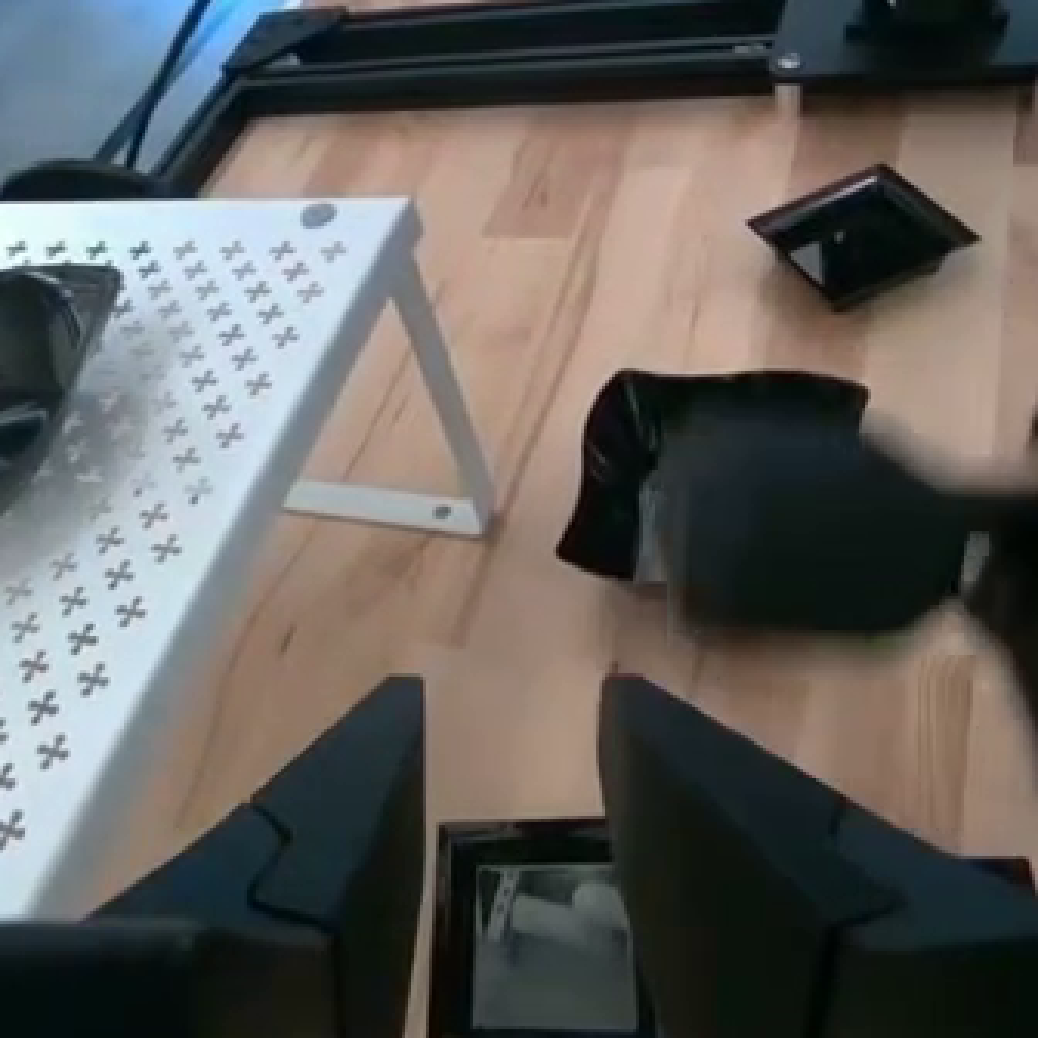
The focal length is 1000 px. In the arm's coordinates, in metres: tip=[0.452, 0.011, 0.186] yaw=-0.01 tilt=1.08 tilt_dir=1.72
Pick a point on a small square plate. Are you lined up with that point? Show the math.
Small square plate: at (548, 931)
Going straight down, the gripper lands at: (598, 904)
Offset right in the picture ~ -0.030 m
Offset up in the picture ~ 0.045 m (measured parallel to the ground, though from here the point appears below the landing spot)
Picture right, in the arm's axes = (cos(yaw), sin(yaw)) = (cos(-0.01), sin(-0.01)) = (1.000, -0.010)
Picture up, in the arm's axes = (-sin(yaw), cos(yaw)) = (0.010, 1.000)
Move = offset right * picture right + offset up * picture up = -0.030 * (1.000, -0.010) + 0.045 * (0.010, 1.000) = (-0.030, 0.045) m
New position = tip + move = (0.452, 0.011) + (-0.030, 0.045) = (0.422, 0.056) m
Distance to move = sqrt((-0.030)**2 + 0.045**2) = 0.054 m
Lined up (within 0.02 m)? 0.054 >= 0.02, so no
